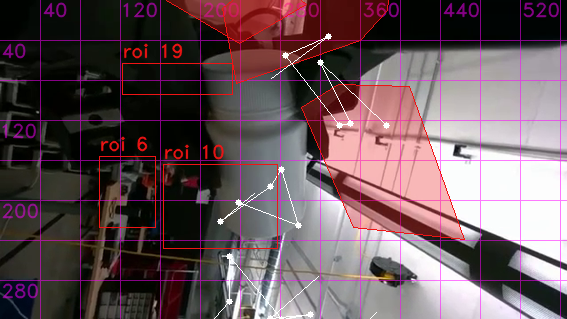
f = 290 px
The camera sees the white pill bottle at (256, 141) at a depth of 0.10 meters.
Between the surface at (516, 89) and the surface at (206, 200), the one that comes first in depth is the surface at (516, 89).
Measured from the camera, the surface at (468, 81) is 2.14 meters away.
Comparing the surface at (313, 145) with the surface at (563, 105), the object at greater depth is the surface at (563, 105).
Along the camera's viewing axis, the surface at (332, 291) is 3.04 meters out.
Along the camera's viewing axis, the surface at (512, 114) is 1.78 meters out.
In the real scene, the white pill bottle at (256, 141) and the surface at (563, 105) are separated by 2.14 meters, point to point.
